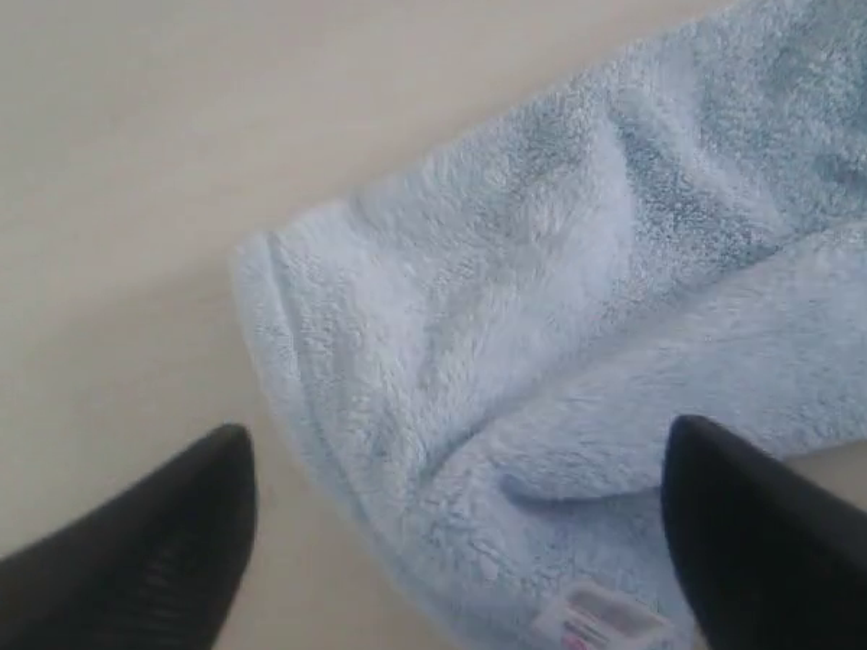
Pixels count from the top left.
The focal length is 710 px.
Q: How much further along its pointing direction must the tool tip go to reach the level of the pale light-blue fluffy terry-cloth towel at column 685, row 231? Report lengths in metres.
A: About 0.160 m, forward only.
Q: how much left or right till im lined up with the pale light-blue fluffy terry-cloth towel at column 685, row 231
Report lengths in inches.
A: About 3.3 in to the right, I think.
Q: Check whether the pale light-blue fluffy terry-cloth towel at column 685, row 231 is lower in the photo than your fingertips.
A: No.
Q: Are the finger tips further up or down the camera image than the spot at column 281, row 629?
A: In the camera image, the finger tips appear further up.
